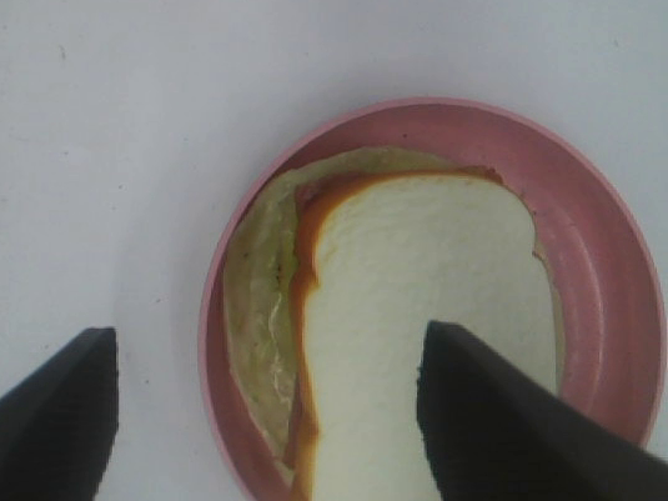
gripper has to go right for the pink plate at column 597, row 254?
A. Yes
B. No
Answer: A.
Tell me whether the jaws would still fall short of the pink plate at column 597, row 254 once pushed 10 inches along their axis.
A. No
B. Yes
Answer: A.
